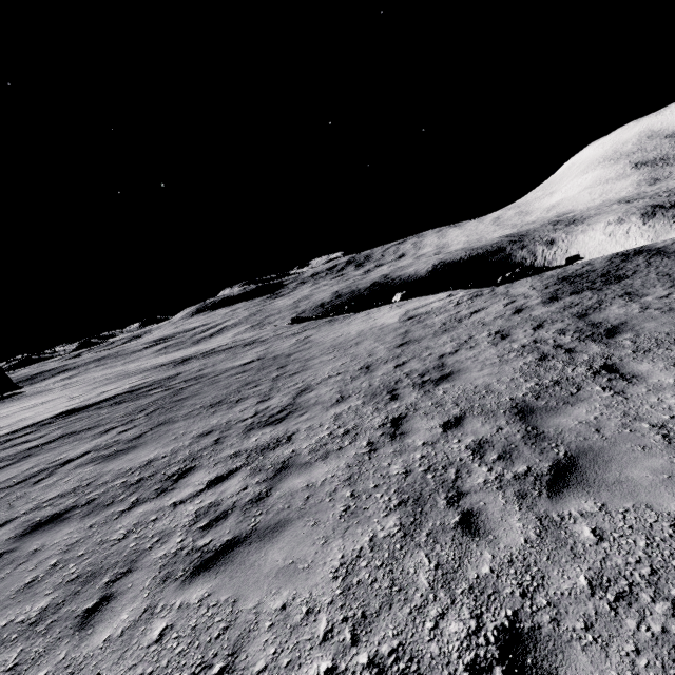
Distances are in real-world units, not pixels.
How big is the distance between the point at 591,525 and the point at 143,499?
250 inches

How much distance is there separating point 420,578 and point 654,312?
9.26 m

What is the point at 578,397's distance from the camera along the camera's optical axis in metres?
5.71

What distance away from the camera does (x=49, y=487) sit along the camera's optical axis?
23.3 feet

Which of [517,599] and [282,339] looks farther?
[282,339]

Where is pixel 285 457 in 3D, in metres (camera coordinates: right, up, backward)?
(-0.94, -2.15, -6.06)

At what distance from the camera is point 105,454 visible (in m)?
8.27

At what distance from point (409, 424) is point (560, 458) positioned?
2379 millimetres

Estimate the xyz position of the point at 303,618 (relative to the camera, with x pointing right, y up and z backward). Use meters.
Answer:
(-0.30, -2.47, -2.96)

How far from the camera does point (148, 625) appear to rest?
3.26 meters

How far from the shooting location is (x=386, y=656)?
252cm

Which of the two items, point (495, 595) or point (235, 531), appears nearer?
point (495, 595)

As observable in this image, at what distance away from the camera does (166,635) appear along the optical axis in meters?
3.11

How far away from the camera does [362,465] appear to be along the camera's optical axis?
17.0 ft

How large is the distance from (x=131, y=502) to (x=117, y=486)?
0.98m

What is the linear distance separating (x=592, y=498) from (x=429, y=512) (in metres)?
1.68

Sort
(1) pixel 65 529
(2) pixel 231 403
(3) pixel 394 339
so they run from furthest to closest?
(3) pixel 394 339 → (2) pixel 231 403 → (1) pixel 65 529

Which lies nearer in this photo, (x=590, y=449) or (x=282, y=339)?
(x=590, y=449)

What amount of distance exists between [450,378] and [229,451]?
5.20m

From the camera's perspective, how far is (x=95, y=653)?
3.12 m

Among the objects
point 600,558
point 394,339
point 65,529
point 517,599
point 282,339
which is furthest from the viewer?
point 282,339

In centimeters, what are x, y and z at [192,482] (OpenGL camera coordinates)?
(-256, -256, -596)

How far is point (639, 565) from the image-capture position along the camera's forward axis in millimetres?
2746
